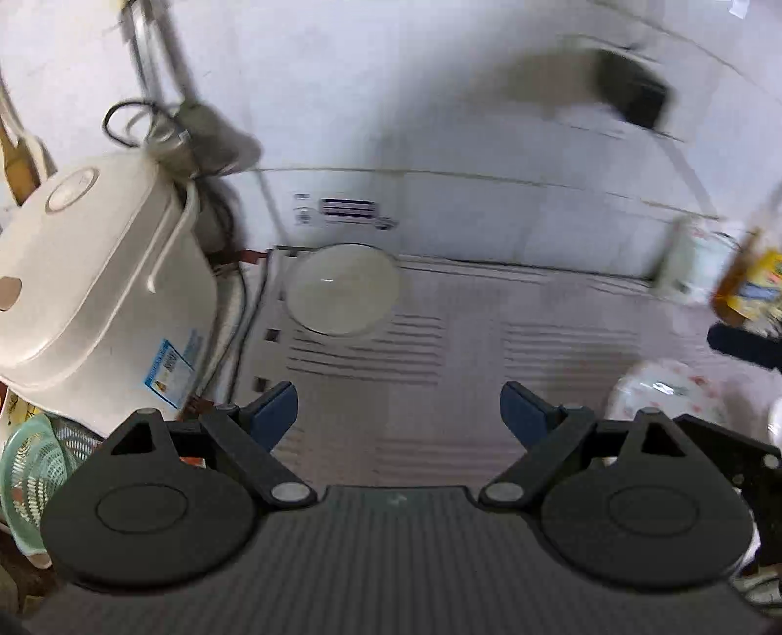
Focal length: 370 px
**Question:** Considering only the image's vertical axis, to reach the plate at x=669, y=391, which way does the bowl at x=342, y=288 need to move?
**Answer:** down

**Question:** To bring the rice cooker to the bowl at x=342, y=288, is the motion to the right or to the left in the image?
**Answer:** right

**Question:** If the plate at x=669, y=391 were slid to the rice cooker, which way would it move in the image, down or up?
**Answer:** up

